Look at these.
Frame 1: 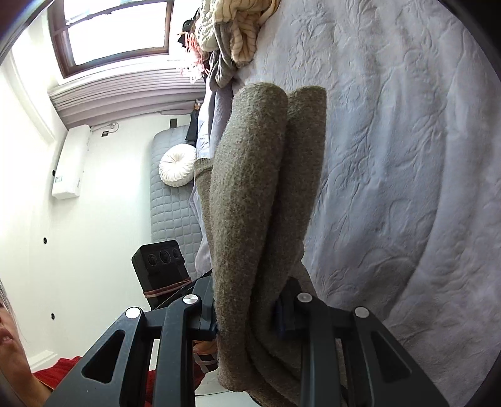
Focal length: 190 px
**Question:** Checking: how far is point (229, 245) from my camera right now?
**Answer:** 6 cm

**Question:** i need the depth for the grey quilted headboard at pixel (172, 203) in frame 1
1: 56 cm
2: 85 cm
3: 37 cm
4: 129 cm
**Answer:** 4: 129 cm

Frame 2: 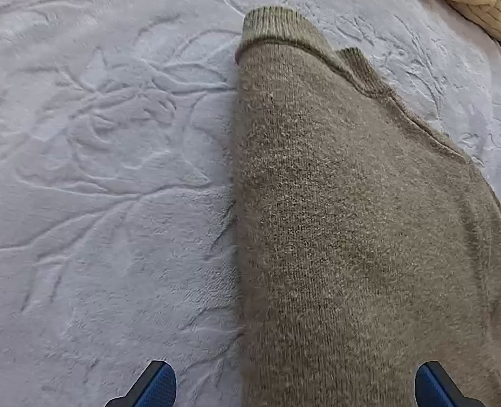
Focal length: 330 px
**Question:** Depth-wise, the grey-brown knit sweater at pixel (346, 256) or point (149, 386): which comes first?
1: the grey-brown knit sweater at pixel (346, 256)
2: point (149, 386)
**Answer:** 2: point (149, 386)

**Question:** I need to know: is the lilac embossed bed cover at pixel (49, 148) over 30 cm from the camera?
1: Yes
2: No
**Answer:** 2: No

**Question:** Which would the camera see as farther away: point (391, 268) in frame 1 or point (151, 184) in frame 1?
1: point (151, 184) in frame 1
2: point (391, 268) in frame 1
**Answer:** 1: point (151, 184) in frame 1

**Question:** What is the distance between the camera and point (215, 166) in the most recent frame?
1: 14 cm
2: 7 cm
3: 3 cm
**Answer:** 1: 14 cm

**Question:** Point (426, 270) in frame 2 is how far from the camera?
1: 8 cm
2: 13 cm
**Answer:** 2: 13 cm

